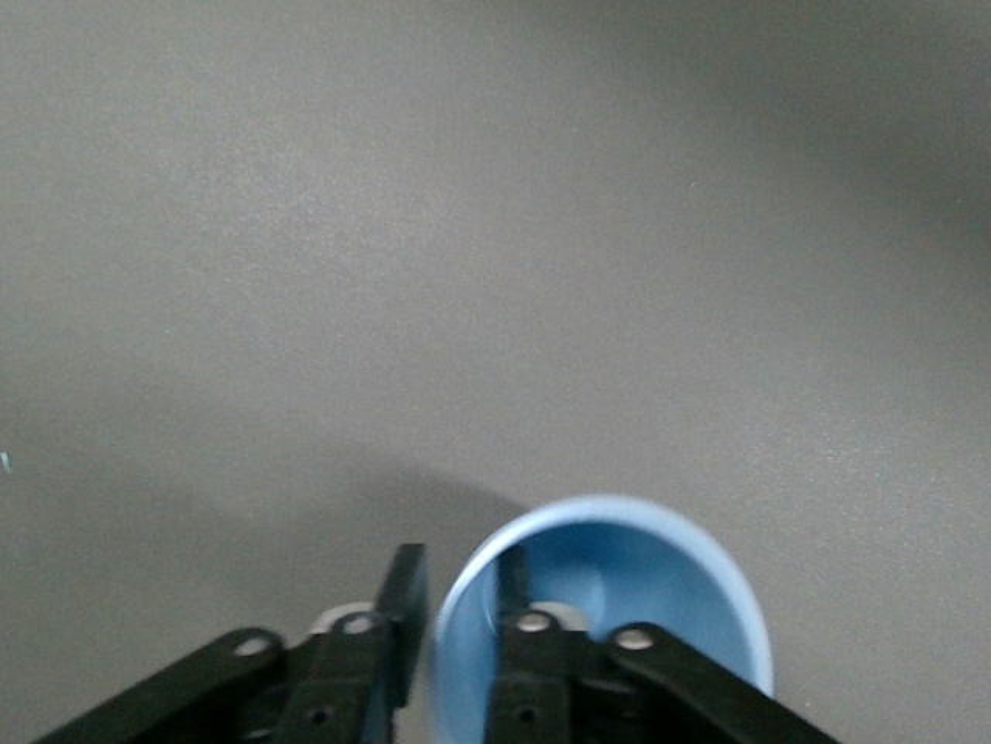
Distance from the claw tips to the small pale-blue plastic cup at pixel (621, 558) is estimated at 7 cm.
